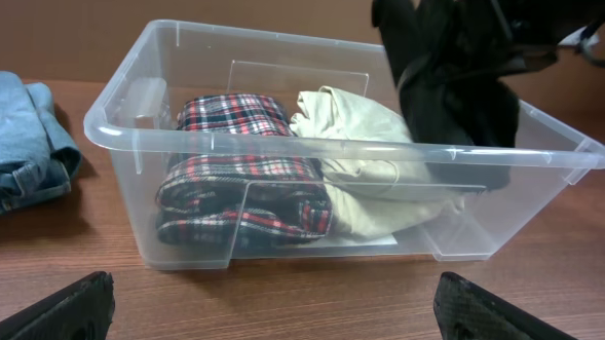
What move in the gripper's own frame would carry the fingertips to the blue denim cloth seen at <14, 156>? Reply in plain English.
Measured from the fingertips in the gripper frame, the blue denim cloth seen at <14, 156> lies 200 millimeters to the left, 29 millimeters down and 160 millimeters forward.
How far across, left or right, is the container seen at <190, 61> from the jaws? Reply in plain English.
The lateral offset of the container from the gripper fingertips is 109 millimeters to the left.
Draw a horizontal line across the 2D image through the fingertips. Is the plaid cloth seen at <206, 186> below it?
No.
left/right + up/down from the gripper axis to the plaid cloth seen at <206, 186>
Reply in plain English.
Aligning the claw with the plaid cloth seen at <206, 186> in the gripper's own frame takes 45 millimeters to the left and 32 millimeters down.
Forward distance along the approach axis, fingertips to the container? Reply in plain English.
In the pointing direction, the distance still to close between the jaws and the container is 364 millimeters.
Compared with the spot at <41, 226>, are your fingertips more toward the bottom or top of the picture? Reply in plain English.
The fingertips are closer to the bottom edge than the spot at <41, 226>.
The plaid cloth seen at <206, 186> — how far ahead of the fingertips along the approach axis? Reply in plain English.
The axial distance from the jaws to the plaid cloth seen at <206, 186> is 120 millimeters.
